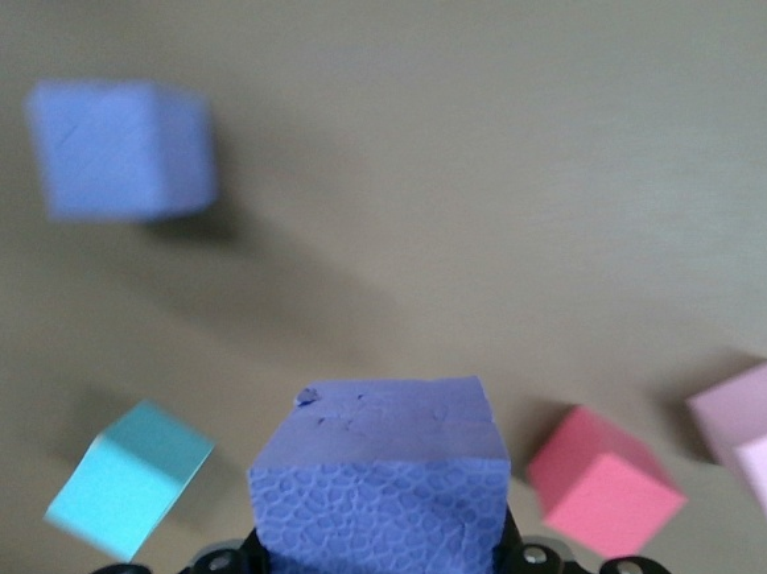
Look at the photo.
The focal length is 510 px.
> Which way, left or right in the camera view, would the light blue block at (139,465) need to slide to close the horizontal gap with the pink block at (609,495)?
right
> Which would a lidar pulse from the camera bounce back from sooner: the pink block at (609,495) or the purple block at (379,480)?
the purple block
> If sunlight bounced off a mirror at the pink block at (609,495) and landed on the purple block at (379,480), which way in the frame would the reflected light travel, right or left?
left
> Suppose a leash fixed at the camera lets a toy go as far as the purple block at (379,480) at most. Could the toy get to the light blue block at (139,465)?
no
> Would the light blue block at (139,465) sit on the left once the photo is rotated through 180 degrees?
no
